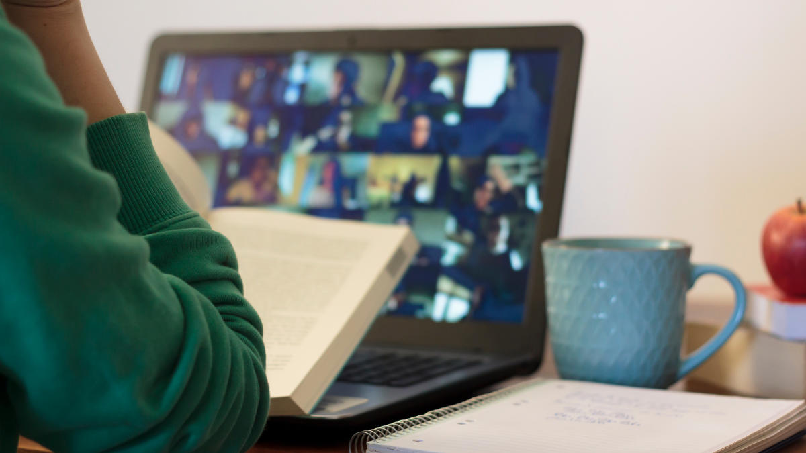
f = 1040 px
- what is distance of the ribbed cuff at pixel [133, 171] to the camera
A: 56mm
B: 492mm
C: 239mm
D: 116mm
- B: 492mm
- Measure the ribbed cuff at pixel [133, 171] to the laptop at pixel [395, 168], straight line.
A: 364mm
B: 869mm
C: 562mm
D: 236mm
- A: 364mm
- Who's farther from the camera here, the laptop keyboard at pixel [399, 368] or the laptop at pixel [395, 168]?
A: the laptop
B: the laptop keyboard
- A: the laptop
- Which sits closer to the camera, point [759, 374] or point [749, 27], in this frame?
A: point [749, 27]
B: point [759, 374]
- B: point [759, 374]
